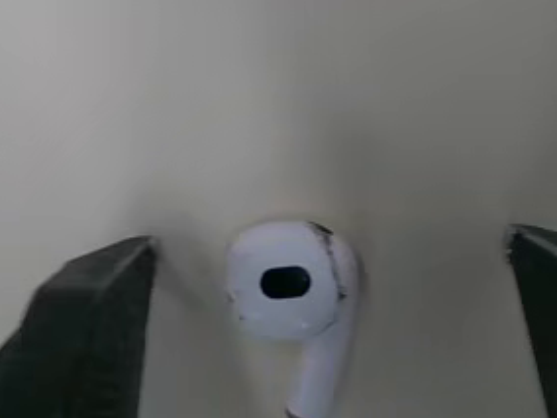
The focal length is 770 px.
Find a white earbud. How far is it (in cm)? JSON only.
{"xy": [295, 275], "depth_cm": 10.1}
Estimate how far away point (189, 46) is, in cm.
9.2
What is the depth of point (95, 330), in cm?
8.2
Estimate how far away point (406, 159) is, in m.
0.097
